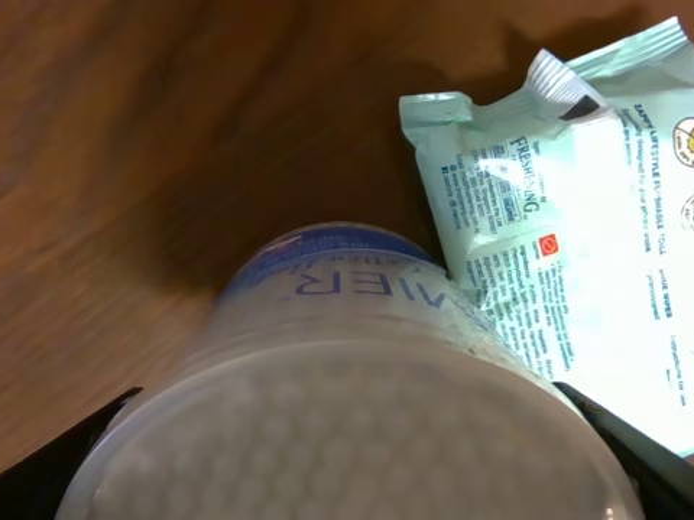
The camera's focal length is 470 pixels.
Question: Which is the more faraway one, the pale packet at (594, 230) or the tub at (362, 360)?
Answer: the pale packet

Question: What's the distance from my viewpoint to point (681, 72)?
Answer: 13.0 cm

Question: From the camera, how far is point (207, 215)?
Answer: 13.9 cm

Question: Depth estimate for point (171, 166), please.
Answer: 13.7 cm

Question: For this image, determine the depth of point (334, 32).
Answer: 13.6 cm

